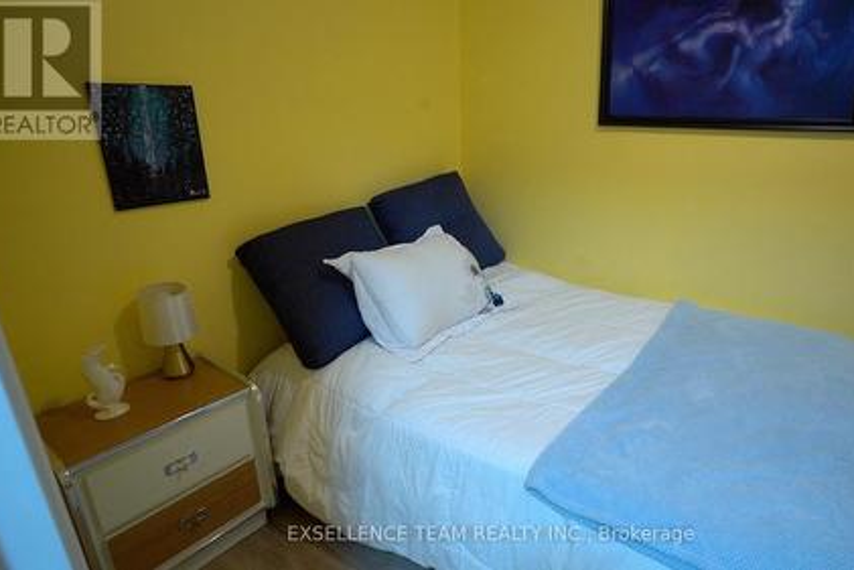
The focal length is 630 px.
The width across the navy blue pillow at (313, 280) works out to 0.5 m.
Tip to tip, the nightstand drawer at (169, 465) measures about 0.5 m.
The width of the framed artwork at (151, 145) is 0.3 m.
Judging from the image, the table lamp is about 0.3 m long.
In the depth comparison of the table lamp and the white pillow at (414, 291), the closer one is the table lamp.
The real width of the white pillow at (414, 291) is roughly 0.4 m.
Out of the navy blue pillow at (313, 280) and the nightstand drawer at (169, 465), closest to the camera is the nightstand drawer.
